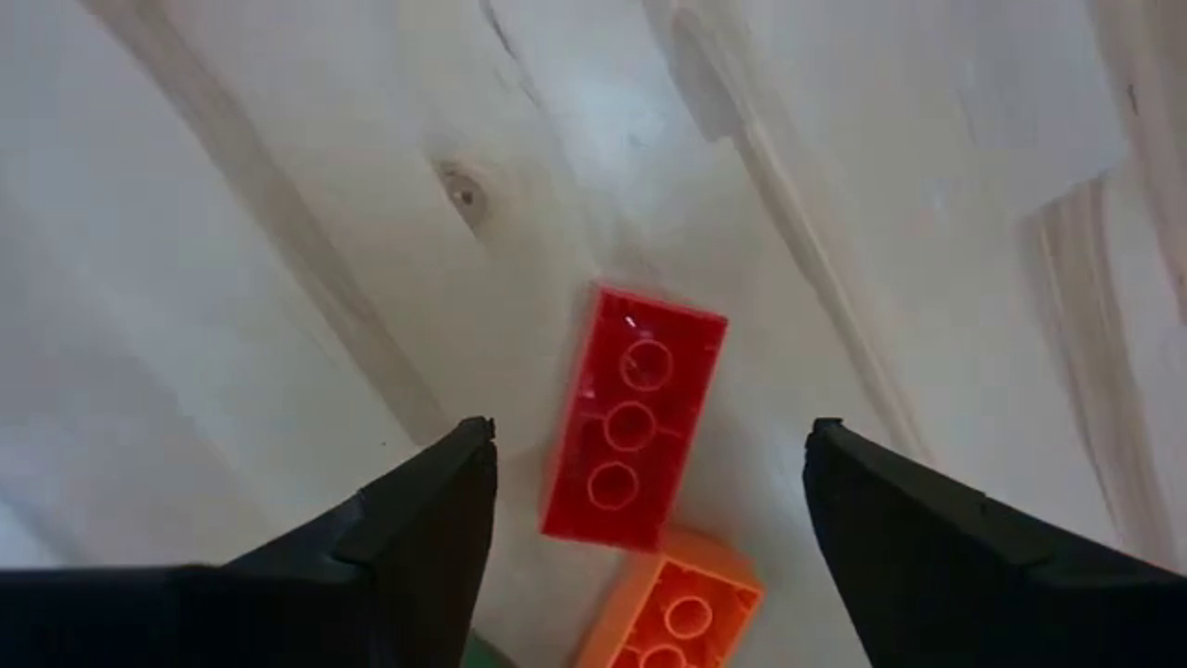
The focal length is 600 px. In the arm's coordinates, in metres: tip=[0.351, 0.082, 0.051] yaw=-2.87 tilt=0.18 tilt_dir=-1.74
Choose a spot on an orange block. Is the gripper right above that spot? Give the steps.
Orange block: at (672, 609)
Where the gripper would land: (629, 390)
Error right in the picture ~ 0.013 m
Error up in the picture ~ -0.063 m
Picture right, in the arm's axes = (cos(yaw), sin(yaw)) = (cos(-2.87), sin(-2.87)) = (-0.963, -0.268)
Picture up, in the arm's axes = (-sin(yaw), cos(yaw)) = (0.268, -0.963)
Move = error right * picture right + error up * picture up = 0.013 * (-0.963, -0.268) + (-0.063) * (0.268, -0.963) = (-0.029, 0.057) m
Goal = tip + move = (0.351, 0.082) + (-0.029, 0.057) = (0.322, 0.139) m
Length of the move = sqrt((-0.029)**2 + 0.057**2) = 0.064 m
Lined up (within 0.02 m)? 0.064 >= 0.02, so no
